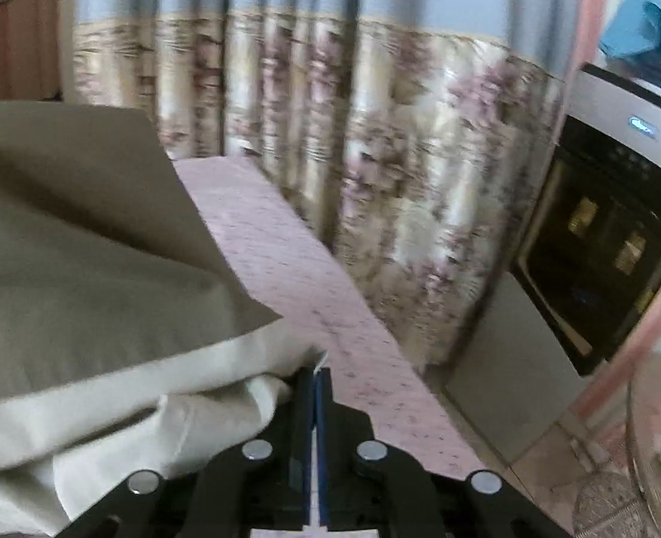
Seen from the camera, the spot at (x=273, y=220) lies at a depth of 402 mm.
Looking at the spot at (x=181, y=172) and the spot at (x=484, y=424), what sits nearer the lens is the spot at (x=181, y=172).
Between the spot at (x=241, y=49) and the spot at (x=398, y=332), the one closer to the camera is the spot at (x=241, y=49).
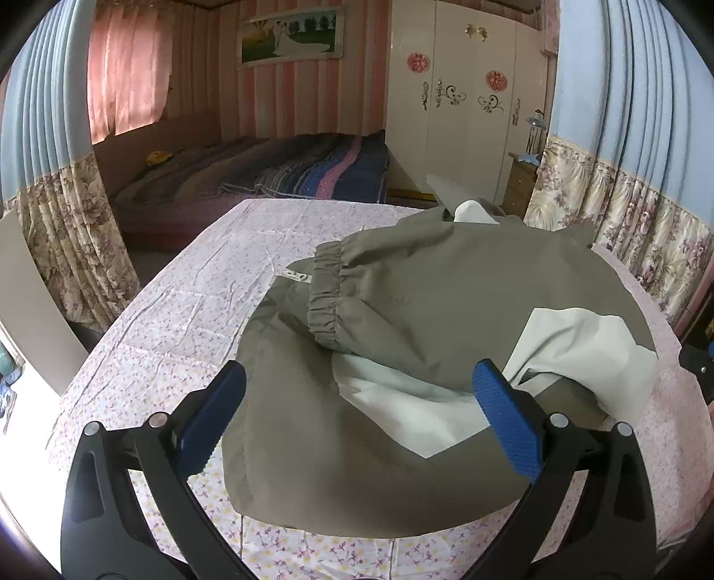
Seen from the camera, the spot at (x=437, y=128) lies at a depth of 2226 mm.
Looking at the spot at (x=532, y=379) and the spot at (x=168, y=399), what sits nearer the lens is the spot at (x=532, y=379).
Between the spot at (x=321, y=314) and the spot at (x=263, y=118), the one closer to the camera is the spot at (x=321, y=314).
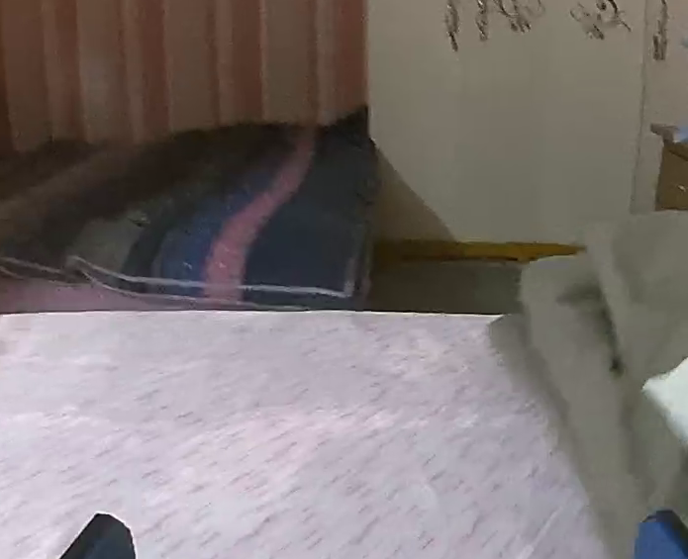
Seen from the camera, the spot at (x=307, y=295) lies at a depth of 1304 mm.
Looking at the spot at (x=297, y=229) and the spot at (x=178, y=66), what sits nearer the lens is the spot at (x=297, y=229).
Between the spot at (x=458, y=201) and the spot at (x=33, y=436), the one closer to the camera is the spot at (x=33, y=436).
